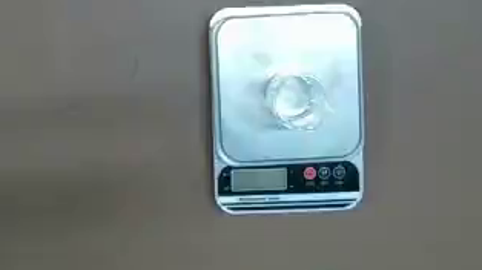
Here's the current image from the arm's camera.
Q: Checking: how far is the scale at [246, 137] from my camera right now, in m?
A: Its depth is about 0.578 meters.
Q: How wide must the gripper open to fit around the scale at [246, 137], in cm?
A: 14.6 centimeters, roughly.
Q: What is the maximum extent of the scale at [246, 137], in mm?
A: It measures roughly 204 millimeters.
